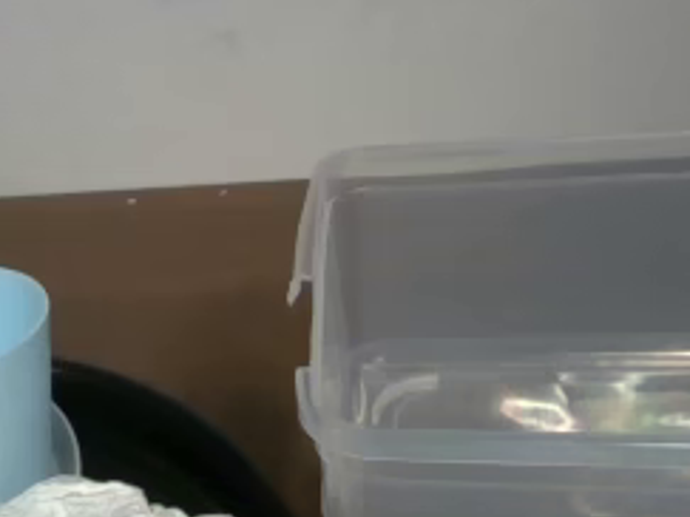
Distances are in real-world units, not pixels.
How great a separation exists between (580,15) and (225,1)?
208mm

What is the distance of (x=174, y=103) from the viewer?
60.1cm

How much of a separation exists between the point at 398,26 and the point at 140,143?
7.06 inches

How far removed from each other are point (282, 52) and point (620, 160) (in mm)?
268

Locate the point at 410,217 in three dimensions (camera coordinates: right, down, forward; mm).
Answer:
(24, -16, 385)

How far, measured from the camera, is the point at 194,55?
587 mm

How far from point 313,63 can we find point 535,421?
0.291 m

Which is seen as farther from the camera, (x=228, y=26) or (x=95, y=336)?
(x=228, y=26)

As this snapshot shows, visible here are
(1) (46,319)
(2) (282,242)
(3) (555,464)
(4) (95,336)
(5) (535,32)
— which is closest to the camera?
(3) (555,464)

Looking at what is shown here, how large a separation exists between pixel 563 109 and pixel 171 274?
26.6cm

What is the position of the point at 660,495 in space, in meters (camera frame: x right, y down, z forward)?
(0.069, 0.054, 0.227)

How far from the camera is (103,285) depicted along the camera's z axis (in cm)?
50.9

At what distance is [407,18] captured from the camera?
23.02 inches

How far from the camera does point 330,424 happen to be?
226mm

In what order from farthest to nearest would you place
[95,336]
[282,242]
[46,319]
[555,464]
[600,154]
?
[282,242] > [95,336] > [600,154] > [46,319] > [555,464]

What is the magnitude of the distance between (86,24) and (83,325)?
0.700 feet

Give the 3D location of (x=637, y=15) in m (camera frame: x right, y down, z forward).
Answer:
(0.163, -0.140, 0.591)

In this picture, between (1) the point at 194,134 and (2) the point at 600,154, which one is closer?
(2) the point at 600,154

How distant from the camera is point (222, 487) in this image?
1.127 feet

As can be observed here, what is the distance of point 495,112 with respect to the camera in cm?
61.4

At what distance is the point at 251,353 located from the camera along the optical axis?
0.446 metres

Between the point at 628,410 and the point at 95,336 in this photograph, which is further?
the point at 95,336

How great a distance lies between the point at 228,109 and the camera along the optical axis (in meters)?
0.605
